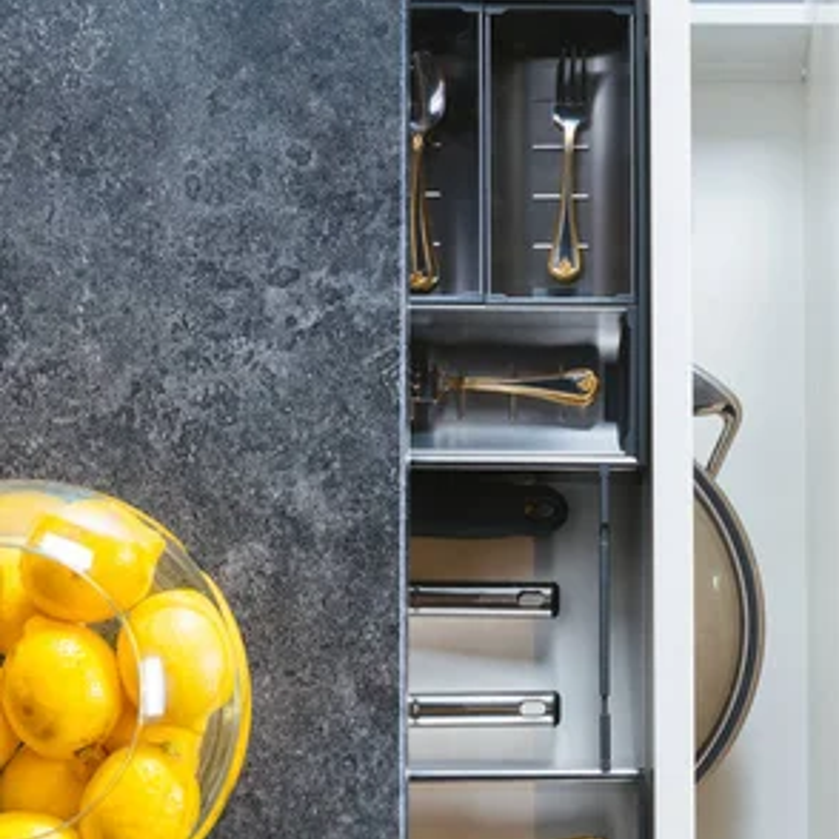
Of the two, the yellow lemon @ (89, 560) and the metal pan @ (723, 595), which is closest to the camera? Tell me briefly.

The yellow lemon, by the look of it.

what depth is the silver fork @ (569, 129) at
Tell me briefly.

191 cm or so.

What depth would a depth sensor at the camera report for the drawer organizer insert? Tell me briefly.

201 cm or so.

Depth estimate for the spot at (95, 794), please. Tell me briefly.

138 cm.

The metal utensil @ (418, 189) is how far from the camera? Tell me briefly.

189 cm from the camera.

Depth to the spot at (132, 49), please. Tell me briefly.

Depth: 156 cm.

